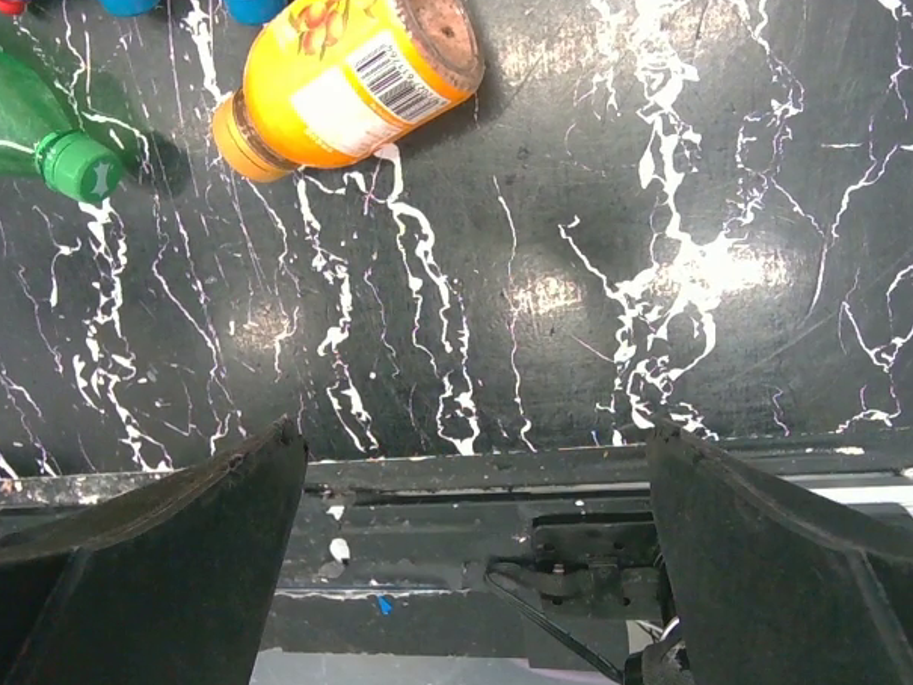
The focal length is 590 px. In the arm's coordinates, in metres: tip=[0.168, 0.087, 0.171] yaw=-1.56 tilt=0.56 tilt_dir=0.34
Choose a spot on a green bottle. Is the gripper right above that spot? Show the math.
Green bottle: at (41, 144)
Going straight down, the gripper lands at: (539, 294)
Error right in the image ≈ -0.232 m
Error up in the image ≈ 0.072 m
Image right, in the arm's axes = (cos(yaw), sin(yaw)) = (cos(-1.56), sin(-1.56)) = (0.011, -1.000)
Image up, in the arm's axes = (-sin(yaw), cos(yaw)) = (1.000, 0.011)
Move = error right × image right + error up × image up = -0.232 × (0.011, -1.000) + 0.072 × (1.000, 0.011) = (0.069, 0.233) m
New position = tip + move = (0.168, 0.087) + (0.069, 0.233) = (0.237, 0.320) m
Distance to move = √(0.069² + 0.233²) = 0.243 m
Lined up (within 0.02 m)? 0.243 ≥ 0.02, so no
